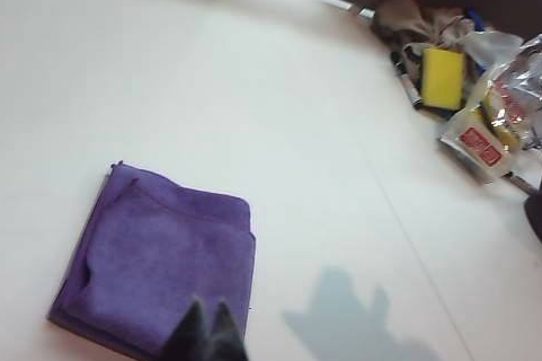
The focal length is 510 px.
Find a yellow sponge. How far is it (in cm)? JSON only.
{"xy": [442, 75], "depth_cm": 92.0}
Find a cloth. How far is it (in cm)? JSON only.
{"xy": [159, 256], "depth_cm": 42.4}
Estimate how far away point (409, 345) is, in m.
0.53
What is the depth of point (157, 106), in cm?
55.2
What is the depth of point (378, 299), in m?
0.55
